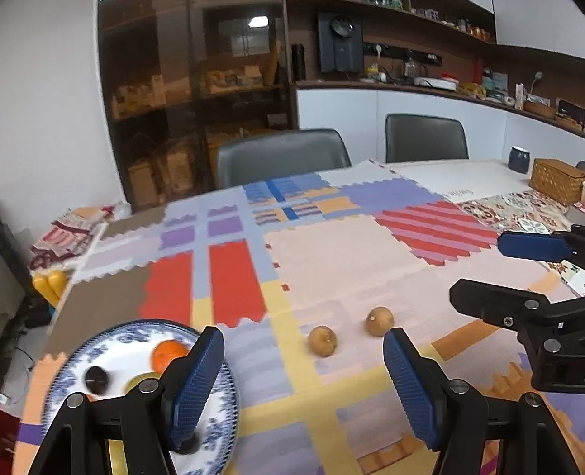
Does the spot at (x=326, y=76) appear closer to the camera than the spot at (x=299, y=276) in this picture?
no
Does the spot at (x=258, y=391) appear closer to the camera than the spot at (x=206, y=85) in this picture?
yes
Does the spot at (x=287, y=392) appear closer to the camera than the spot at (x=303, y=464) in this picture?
no
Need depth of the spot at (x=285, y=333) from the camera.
approximately 26.3 cm
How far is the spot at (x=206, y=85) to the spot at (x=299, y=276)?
approximately 112.8 cm
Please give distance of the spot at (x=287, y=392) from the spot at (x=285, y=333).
approximately 6.7 cm
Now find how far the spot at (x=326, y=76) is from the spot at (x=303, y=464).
approximately 167.7 cm
